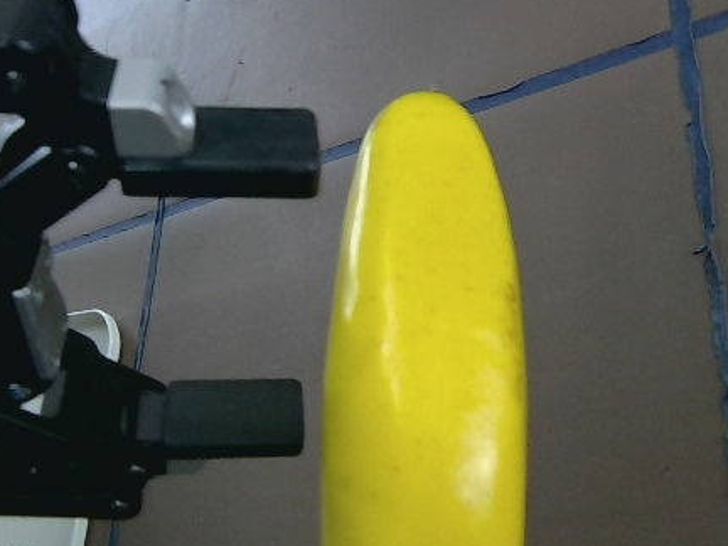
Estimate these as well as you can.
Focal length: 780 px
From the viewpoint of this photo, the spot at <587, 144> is 394 mm away.
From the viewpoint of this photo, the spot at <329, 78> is 531 mm away.
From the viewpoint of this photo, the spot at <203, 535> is 483 mm away.
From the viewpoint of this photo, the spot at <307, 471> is 447 mm away.
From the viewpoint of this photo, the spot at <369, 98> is 502 mm away.
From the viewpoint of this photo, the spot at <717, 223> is 344 mm away.
